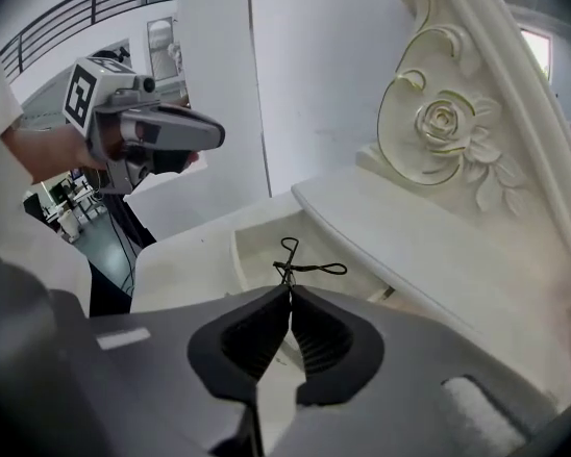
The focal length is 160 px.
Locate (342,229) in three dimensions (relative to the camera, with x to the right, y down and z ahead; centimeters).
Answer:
(5.1, 0.1, 13.8)

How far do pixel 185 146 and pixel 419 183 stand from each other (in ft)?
0.861

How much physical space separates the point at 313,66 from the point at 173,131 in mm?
328

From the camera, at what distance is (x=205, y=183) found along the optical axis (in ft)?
1.937

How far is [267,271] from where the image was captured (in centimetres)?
20.7

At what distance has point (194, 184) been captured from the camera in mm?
568

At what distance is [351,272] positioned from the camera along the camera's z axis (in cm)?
16.6

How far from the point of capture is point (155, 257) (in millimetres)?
243

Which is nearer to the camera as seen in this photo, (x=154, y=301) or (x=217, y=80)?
(x=154, y=301)

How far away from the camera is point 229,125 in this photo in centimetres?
49.9

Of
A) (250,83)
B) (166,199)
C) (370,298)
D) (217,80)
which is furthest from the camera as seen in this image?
(166,199)

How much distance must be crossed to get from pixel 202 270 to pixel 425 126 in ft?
1.103

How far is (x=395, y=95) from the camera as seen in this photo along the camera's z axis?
0.122 meters

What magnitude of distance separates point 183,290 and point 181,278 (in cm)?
2.3

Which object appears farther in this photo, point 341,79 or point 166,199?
point 166,199

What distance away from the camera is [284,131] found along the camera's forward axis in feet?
1.444

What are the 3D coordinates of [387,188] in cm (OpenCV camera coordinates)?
(13.5, -5.0, 18.1)

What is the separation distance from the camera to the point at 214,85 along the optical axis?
380 millimetres

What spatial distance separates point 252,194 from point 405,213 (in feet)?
2.220

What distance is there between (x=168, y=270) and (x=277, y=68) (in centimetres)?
56.0

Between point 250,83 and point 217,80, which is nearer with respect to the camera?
point 217,80

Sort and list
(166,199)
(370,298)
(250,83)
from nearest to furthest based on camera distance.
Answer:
(370,298)
(250,83)
(166,199)

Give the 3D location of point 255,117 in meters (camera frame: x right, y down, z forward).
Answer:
(-0.120, -0.433, 0.522)
